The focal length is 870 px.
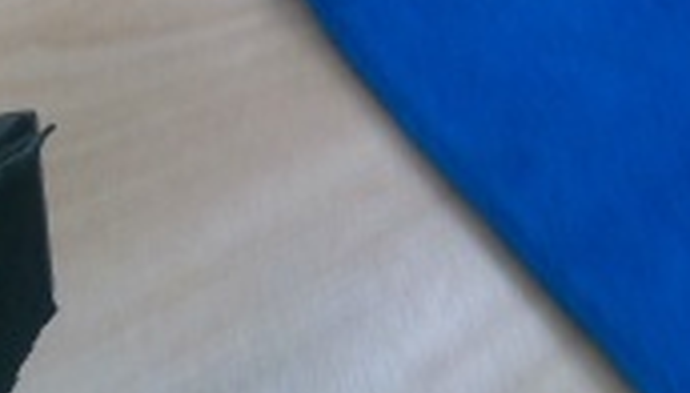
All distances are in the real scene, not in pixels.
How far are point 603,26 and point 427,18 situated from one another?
38mm

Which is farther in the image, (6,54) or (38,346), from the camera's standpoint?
(6,54)

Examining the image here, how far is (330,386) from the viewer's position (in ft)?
0.498

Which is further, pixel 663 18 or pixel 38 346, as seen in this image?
pixel 663 18

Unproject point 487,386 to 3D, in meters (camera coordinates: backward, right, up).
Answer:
(-0.154, 0.024, -0.032)

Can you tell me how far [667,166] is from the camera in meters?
0.174

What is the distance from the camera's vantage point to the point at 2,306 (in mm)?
86

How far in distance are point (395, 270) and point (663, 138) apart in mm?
62

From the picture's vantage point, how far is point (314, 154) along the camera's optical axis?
0.172 metres

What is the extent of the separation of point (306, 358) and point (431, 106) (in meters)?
0.057

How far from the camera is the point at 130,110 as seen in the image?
0.174 metres

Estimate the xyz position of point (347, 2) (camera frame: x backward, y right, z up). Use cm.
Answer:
(-18.7, 0.0, 4.3)

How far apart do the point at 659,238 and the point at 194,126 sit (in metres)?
0.092

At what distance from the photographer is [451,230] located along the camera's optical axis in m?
0.167

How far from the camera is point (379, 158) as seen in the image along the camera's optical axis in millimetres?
173

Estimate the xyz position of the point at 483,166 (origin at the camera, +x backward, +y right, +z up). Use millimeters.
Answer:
(-172, 27, 6)

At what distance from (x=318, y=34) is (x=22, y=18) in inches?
2.55

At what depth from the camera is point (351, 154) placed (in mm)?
173

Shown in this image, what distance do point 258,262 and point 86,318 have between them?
1.26 inches

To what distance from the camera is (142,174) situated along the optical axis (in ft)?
0.550
